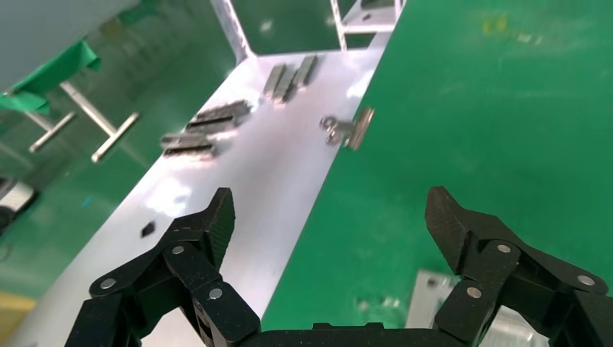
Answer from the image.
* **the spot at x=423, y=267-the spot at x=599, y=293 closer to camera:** the spot at x=599, y=293
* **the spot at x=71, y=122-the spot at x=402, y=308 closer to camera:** the spot at x=402, y=308
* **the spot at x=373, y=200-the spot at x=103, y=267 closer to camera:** the spot at x=373, y=200
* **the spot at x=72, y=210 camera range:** 2.057 m
